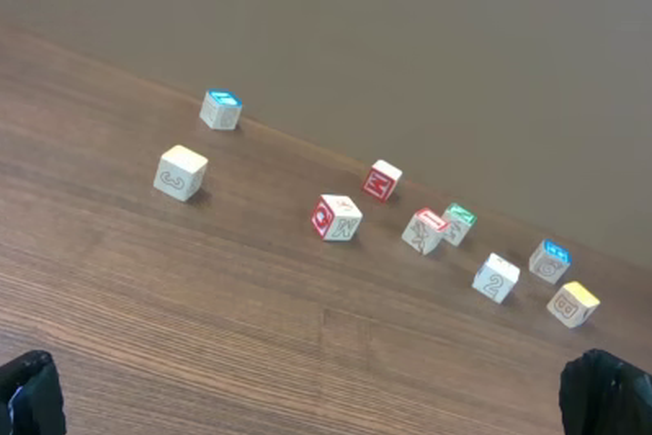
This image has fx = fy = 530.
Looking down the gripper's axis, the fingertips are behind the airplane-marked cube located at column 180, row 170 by 31.6 cm.
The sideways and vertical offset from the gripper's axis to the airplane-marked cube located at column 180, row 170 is 11.2 cm to the left and 9.9 cm down.
